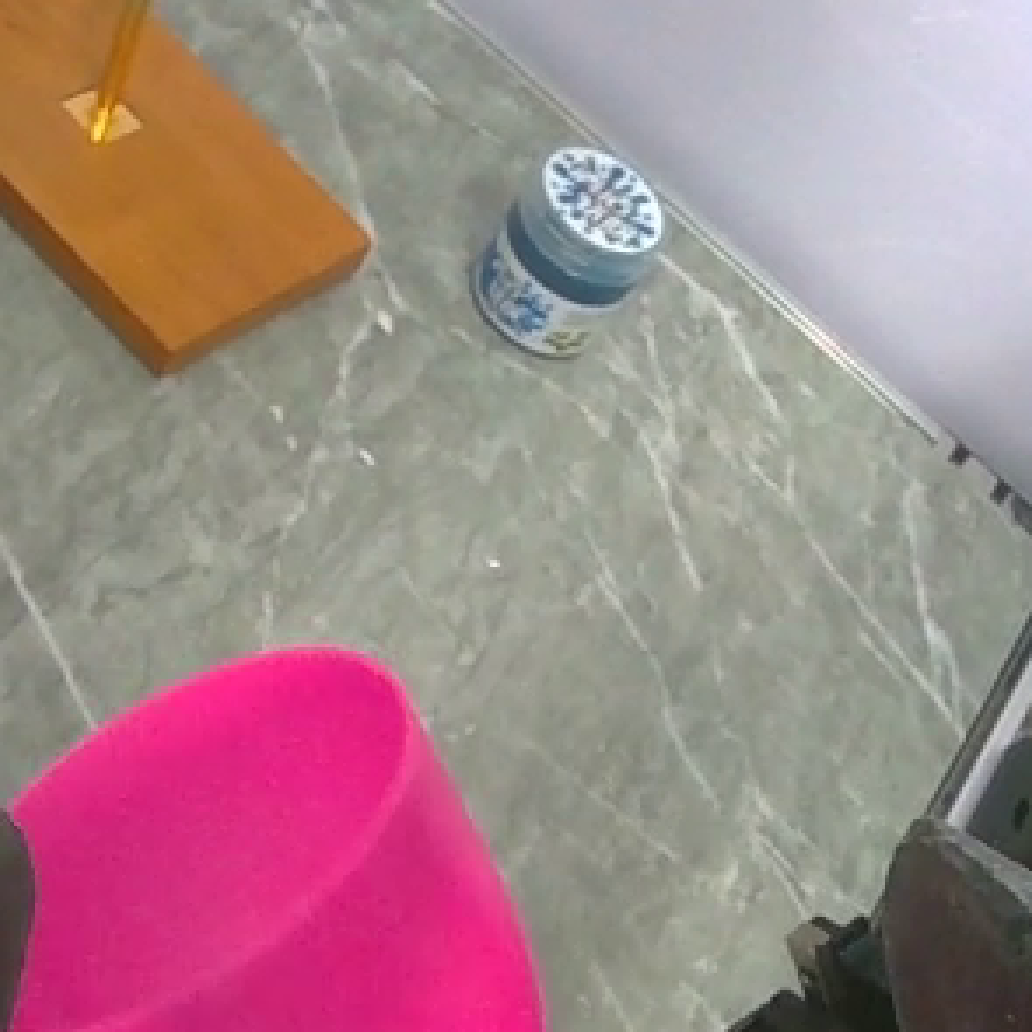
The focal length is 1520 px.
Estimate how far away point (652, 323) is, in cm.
73.2
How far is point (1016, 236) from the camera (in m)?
0.756
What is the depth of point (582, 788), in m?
0.588
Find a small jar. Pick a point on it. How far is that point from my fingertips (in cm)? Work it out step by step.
Where the fingertips would meet: pixel (451, 838), depth ~ 14.9 cm
Small jar: pixel (575, 246), depth ~ 63.6 cm
Forward = object depth - fingertip depth = 63.6 - 14.9 = 48.7 cm
Right of the fingertips ~ 3.2 cm
Down from the fingertips ~ -19.1 cm
Total distance = sqrt(forward**2 + right**2 + down**2) = sqrt(48.7**2 + 3.2**2 + (-19.1)**2) = 52.4 cm
